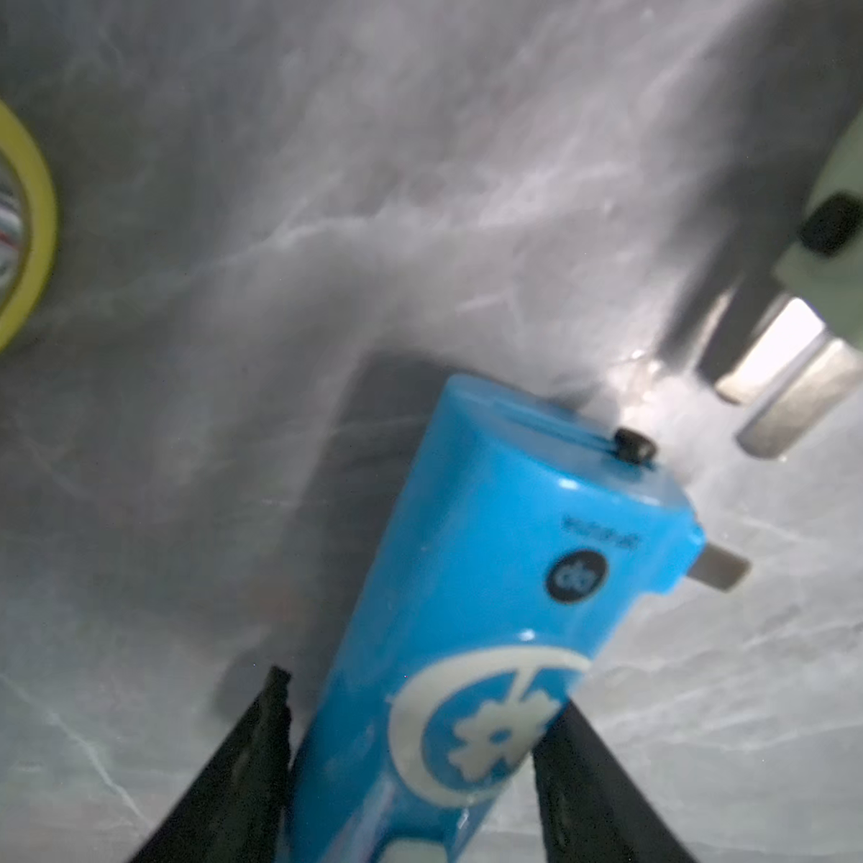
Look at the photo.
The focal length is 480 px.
Is moving up or moving down in the wrist cam view what aims the gripper at the metal plug prong at (720, 570)? -> For pointing at the metal plug prong at (720, 570), the required shift in the wrist image is up.
What vertical correction in the tool frame aligns the tool tip with the blue flashlight at (471, 599)? -> In tool coordinates, the vertical delta from the gripper's pointing axis to the blue flashlight at (471, 599) is 4.3 cm up.
How far is the metal plug prong at (720, 570) in front of your fingers, counting only the direction they point? -> For the fingertips to be even with the metal plug prong at (720, 570), the arm must advance 0.7 cm.
